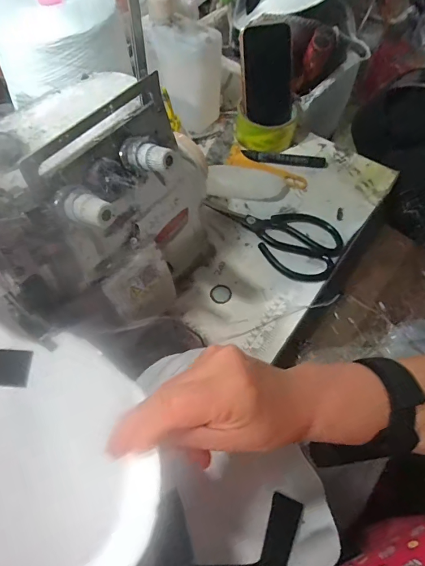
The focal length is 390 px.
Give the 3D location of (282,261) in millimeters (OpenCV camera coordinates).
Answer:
(88, -27, 492)

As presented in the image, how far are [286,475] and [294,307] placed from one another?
7.13 inches

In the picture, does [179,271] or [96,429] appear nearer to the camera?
[96,429]

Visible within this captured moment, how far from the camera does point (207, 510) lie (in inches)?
13.35

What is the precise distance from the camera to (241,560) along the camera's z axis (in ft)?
1.090

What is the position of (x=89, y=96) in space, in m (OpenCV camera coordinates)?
(-0.100, -0.153, 0.321)

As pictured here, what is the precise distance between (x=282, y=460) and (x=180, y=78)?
491 millimetres

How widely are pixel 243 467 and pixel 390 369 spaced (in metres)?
0.159

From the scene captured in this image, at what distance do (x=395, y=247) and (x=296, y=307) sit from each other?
203 millimetres

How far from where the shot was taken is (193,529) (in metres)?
0.329

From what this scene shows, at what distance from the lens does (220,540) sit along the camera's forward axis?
33.4 centimetres

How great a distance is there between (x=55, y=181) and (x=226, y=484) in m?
0.291

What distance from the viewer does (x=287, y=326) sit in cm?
45.1

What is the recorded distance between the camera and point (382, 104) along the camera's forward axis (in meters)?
0.613

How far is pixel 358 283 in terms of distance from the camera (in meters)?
0.529

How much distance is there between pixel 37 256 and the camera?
283 mm

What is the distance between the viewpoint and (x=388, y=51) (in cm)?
85.8

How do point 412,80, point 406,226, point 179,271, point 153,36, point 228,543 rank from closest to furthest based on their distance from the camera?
point 228,543
point 179,271
point 153,36
point 406,226
point 412,80

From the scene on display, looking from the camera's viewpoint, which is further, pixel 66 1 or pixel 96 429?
pixel 66 1

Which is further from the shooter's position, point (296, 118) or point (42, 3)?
point (296, 118)

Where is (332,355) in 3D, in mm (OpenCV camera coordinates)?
(148, 90, 485)

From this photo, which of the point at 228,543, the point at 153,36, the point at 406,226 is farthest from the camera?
the point at 406,226

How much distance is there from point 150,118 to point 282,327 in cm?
26.1
